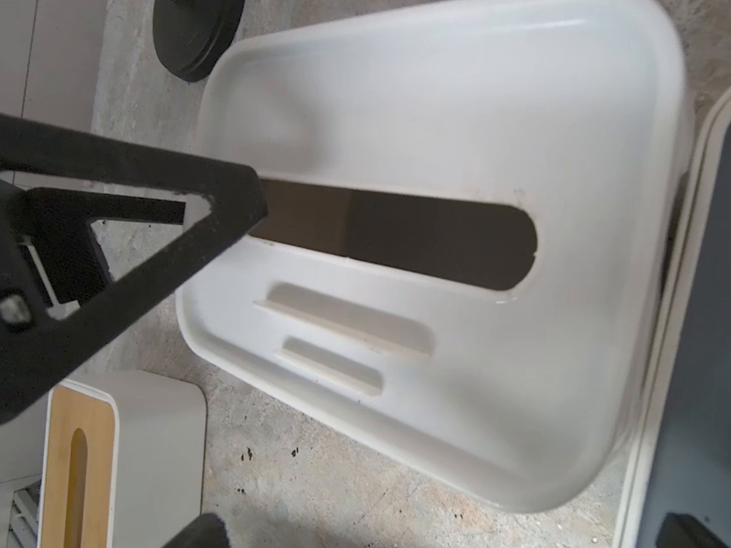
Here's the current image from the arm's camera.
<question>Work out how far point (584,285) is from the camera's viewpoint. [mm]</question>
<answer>100 mm</answer>
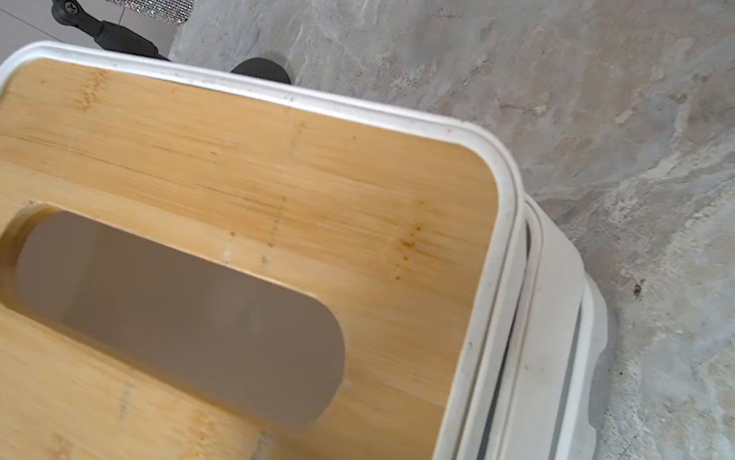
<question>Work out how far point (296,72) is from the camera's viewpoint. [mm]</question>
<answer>504 mm</answer>
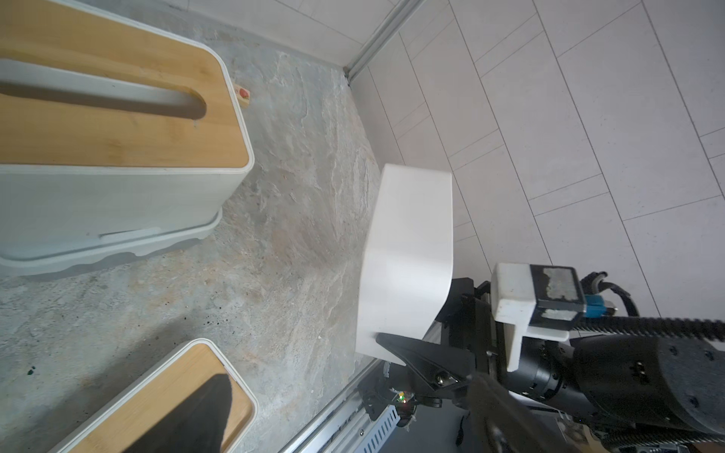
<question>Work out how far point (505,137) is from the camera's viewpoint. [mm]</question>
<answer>601 mm</answer>
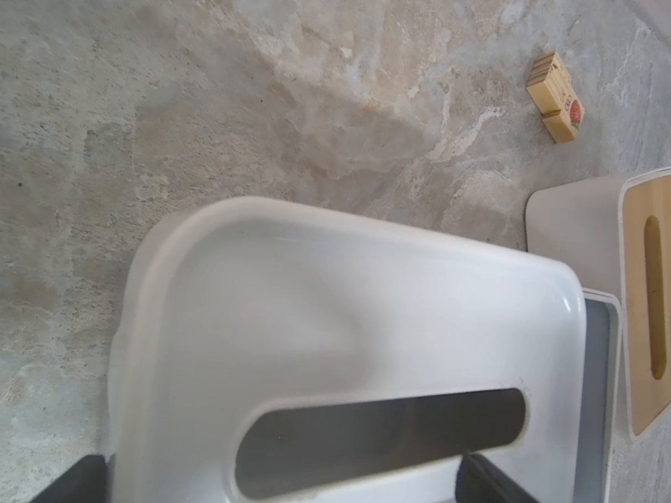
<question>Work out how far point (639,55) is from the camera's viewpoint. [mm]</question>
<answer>440 mm</answer>
